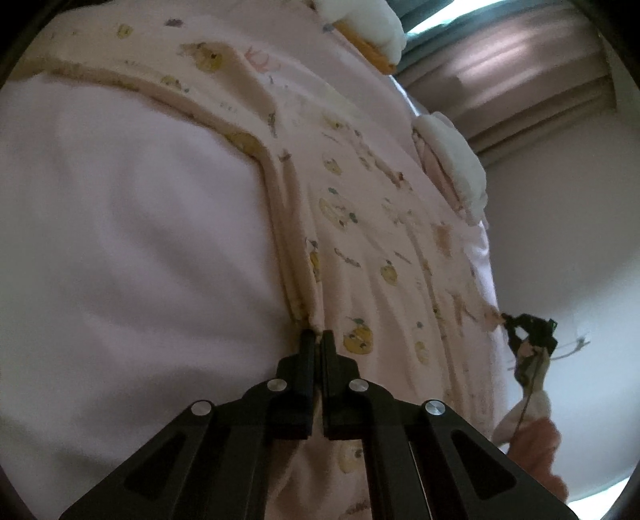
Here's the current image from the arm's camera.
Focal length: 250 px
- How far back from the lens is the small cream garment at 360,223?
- Approximately 21.5 cm.
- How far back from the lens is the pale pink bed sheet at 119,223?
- Approximately 7.9 cm.
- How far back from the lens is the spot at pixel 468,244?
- Approximately 59.8 cm.
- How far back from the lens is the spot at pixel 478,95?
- Approximately 90.2 cm.
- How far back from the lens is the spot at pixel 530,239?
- Approximately 97.2 cm.
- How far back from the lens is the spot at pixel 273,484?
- Approximately 7.9 cm.
